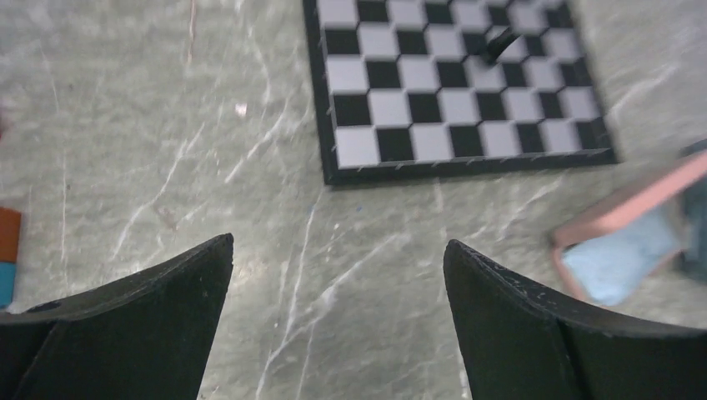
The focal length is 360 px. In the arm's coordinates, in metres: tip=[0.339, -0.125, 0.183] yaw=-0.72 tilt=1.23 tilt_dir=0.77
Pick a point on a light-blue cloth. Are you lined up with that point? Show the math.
Light-blue cloth: at (612, 260)
Going straight down, the gripper lands at: (300, 285)
Gap right in the image ~ 0.305 m
Gap up in the image ~ 0.033 m
Image right, in the arm's axes = (cos(yaw), sin(yaw)) = (cos(-0.72), sin(-0.72)) = (0.752, -0.659)
Image up, in the arm's axes = (-sin(yaw), cos(yaw)) = (0.659, 0.752)
Move = gap right * image right + gap up * image up = 0.305 * (0.752, -0.659) + 0.033 * (0.659, 0.752) = (0.251, -0.176) m
New position = tip + move = (0.339, -0.125) + (0.251, -0.176) = (0.590, -0.301) m
Length of the move = sqrt(0.251**2 + (-0.176)**2) = 0.307 m
Lined up (within 0.02 m)? 0.307 >= 0.02, so no
